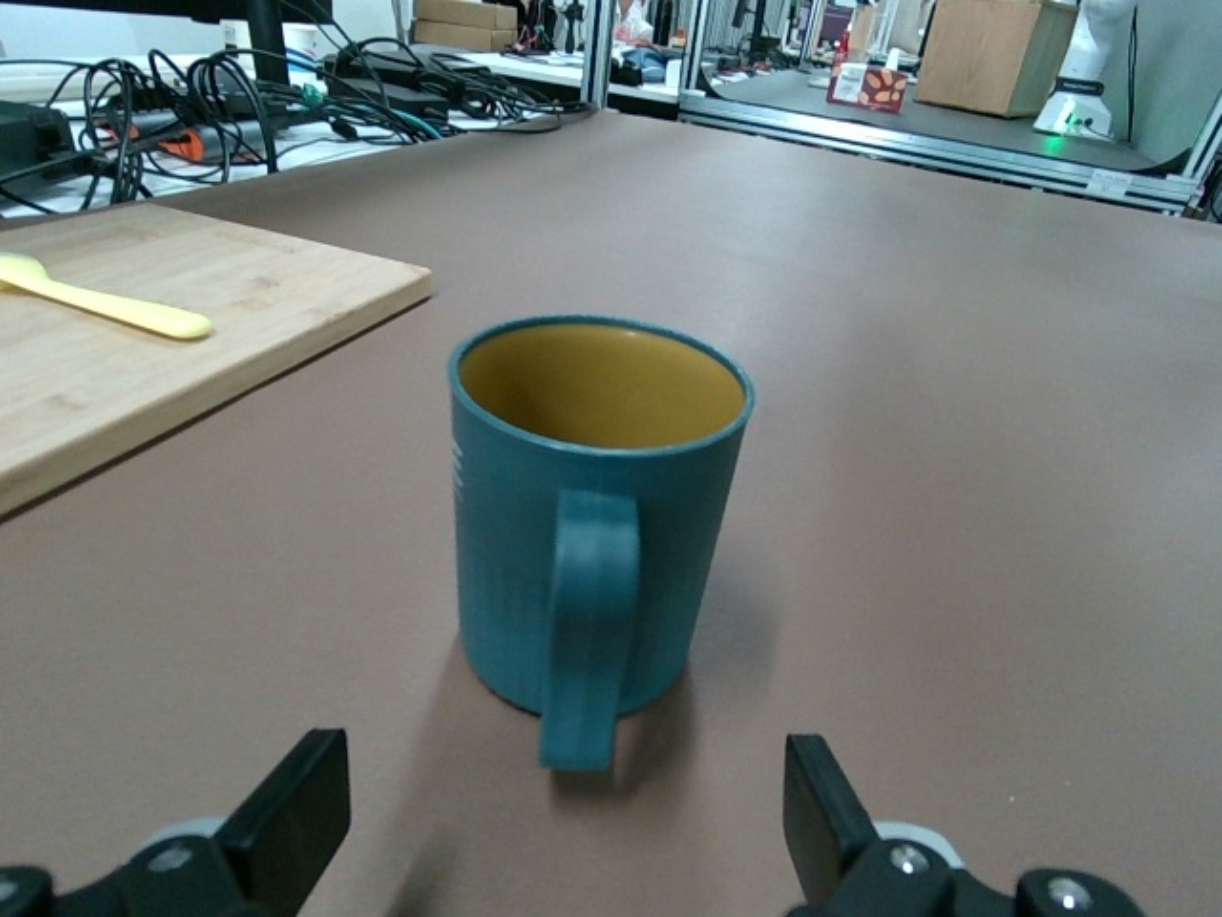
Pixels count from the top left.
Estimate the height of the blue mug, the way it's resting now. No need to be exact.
I'd say 9 centimetres.

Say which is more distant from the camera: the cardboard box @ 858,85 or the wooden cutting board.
The cardboard box lies farther out.

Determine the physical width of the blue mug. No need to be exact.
Around 7 centimetres, I'd say.

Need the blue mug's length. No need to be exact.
My estimate is 13 centimetres.

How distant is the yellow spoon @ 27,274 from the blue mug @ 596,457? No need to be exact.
The distance is about 38 centimetres.

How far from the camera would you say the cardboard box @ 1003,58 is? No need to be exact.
Depth: 238 centimetres.

